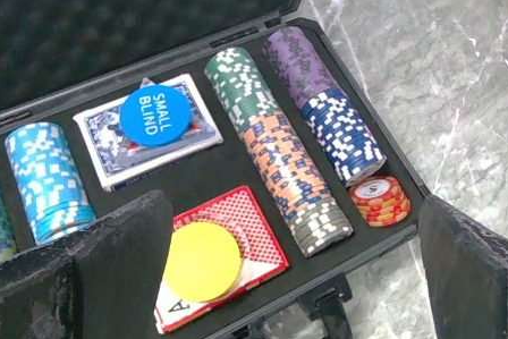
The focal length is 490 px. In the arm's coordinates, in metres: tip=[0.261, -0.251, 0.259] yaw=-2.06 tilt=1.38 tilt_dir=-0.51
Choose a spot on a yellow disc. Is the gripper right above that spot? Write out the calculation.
Yellow disc: pixel (201, 262)
Where the gripper would land: (269, 312)
Offset right in the image ~ -0.044 m
Offset up in the image ~ 0.025 m
Image right, in the arm's axes = (cos(yaw), sin(yaw)) = (cos(-2.06), sin(-2.06)) = (-0.470, -0.883)
Image up, in the arm's axes = (-sin(yaw), cos(yaw)) = (0.883, -0.470)
Move = offset right * image right + offset up * image up = -0.044 * (-0.470, -0.883) + 0.025 * (0.883, -0.470) = (0.043, 0.027) m
New position = tip + move = (0.261, -0.251) + (0.043, 0.027) = (0.304, -0.224) m
Distance to move = sqrt(0.043**2 + 0.027**2) = 0.051 m
Lined up (within 0.02 m)? 0.051 >= 0.02, so no
